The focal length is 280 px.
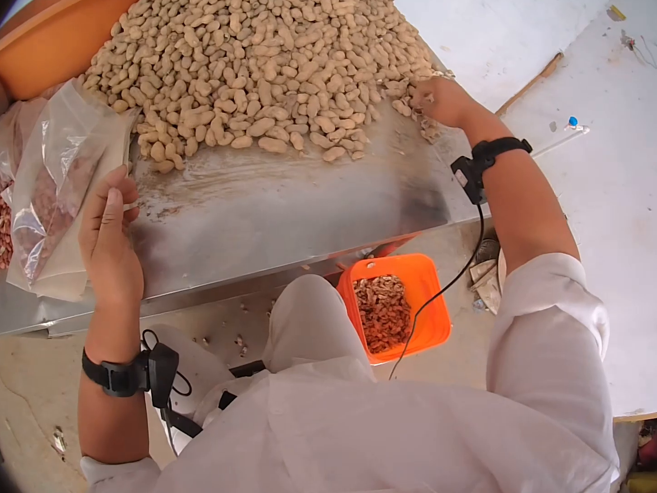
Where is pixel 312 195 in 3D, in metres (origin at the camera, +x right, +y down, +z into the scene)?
(-0.019, -0.060, 0.324)

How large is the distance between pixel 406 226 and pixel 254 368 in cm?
43.1

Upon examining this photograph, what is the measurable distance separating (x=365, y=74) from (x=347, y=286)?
0.56 m

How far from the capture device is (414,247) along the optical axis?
1.47 metres

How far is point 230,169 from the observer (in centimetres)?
31.2

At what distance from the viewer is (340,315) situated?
560 mm

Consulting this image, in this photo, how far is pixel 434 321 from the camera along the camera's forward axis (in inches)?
33.77

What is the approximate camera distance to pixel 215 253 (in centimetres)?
27.2

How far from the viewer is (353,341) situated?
0.54 meters

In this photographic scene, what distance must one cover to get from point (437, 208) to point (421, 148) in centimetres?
9.8

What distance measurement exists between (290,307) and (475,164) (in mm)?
429

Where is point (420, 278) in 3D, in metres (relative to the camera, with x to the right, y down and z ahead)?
(0.304, 0.107, 0.880)

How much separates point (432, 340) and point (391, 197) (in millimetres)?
680

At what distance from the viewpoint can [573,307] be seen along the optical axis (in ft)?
0.50

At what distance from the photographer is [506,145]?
0.27 meters

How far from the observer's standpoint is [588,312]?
0.467 feet

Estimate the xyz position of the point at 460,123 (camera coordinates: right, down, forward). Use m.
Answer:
(0.176, -0.169, 0.321)
